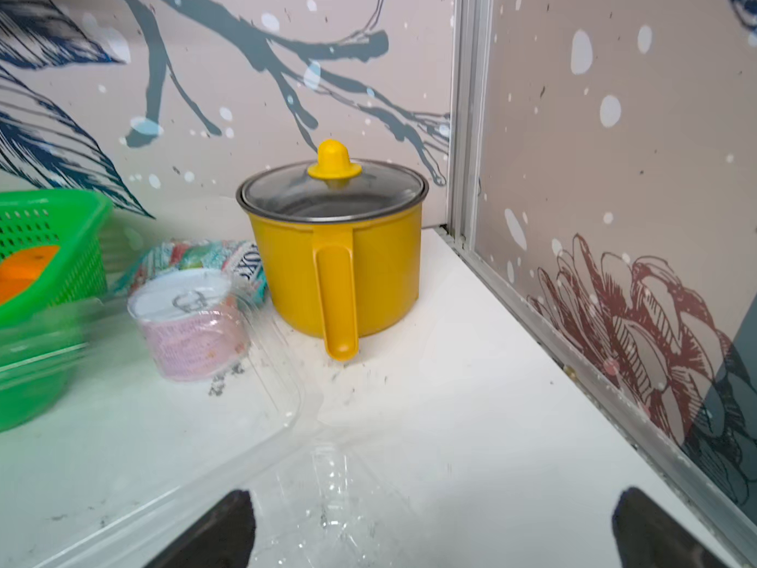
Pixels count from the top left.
<question>What distance lies between the container located at 333,212 and the tips of the gripper?
A. 12.7 cm
B. 44.5 cm
C. 83.1 cm
D. 23.8 cm</question>
<answer>D</answer>
